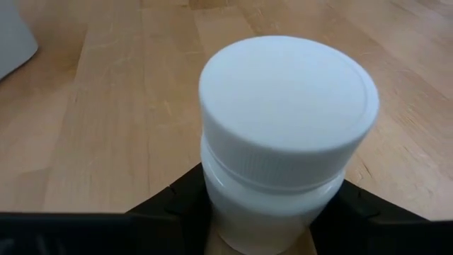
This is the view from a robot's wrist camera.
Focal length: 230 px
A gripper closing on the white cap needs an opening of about 4 cm.
